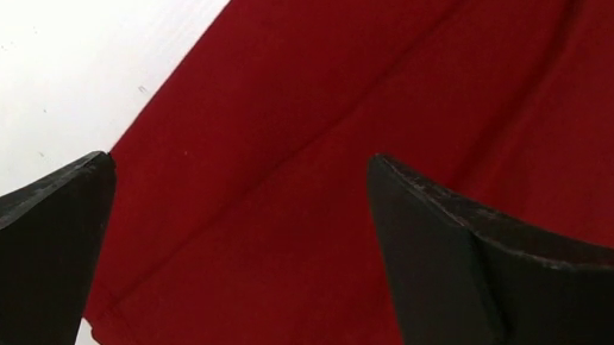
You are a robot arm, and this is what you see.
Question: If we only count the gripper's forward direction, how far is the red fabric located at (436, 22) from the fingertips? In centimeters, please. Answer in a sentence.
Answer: The along-axis distance from the fingertips to the red fabric works out to 8 centimeters.

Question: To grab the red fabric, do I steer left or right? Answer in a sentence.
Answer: For alignment with the red fabric, the direction of travel is right.

